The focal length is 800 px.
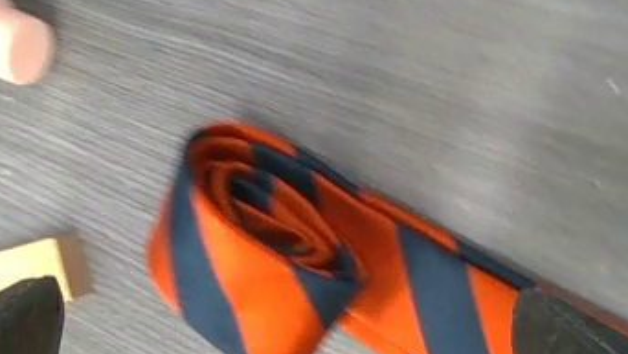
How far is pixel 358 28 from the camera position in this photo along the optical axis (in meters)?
0.243

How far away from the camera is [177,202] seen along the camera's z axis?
229 millimetres

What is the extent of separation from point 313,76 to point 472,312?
0.088 m

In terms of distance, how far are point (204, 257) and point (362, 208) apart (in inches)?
2.01

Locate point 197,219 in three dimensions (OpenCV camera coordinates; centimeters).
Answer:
(-3.3, 1.2, 22.0)

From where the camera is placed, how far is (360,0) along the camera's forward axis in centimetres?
24.2

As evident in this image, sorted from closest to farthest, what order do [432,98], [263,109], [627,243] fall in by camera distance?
[627,243] < [432,98] < [263,109]

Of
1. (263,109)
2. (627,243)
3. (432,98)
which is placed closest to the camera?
(627,243)

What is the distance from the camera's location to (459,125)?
0.762ft

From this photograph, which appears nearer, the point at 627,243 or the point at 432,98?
the point at 627,243

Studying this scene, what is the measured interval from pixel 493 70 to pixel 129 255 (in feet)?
0.495

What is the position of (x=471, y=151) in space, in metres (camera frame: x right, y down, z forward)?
(0.045, -0.007, 0.232)

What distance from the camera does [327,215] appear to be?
245 mm

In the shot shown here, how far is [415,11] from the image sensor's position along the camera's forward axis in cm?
23.5

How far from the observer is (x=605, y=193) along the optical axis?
0.708 feet

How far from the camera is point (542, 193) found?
8.79 inches

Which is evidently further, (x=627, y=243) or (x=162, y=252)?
(x=162, y=252)

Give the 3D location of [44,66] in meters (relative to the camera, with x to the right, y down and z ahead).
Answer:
(-0.101, -0.041, 0.298)

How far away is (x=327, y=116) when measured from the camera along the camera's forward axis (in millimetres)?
252

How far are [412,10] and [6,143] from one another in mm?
179

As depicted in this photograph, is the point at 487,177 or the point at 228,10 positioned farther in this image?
the point at 228,10

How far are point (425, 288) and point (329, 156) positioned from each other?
5.2 centimetres

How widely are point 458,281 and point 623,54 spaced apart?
0.076 metres
